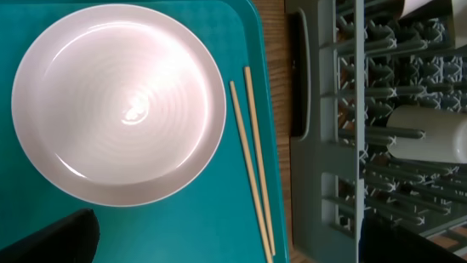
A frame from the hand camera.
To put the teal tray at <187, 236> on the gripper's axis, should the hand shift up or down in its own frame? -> Go down.
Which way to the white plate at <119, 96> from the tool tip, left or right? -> I'm going with left.
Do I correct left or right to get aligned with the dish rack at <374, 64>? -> I'm going with right.
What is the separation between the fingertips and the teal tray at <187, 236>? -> I estimate 23.3 cm.
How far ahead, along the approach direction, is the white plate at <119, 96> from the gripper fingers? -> 17.7 cm along the approach axis.
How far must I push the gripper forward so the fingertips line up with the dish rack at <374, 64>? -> 30.8 cm or so.
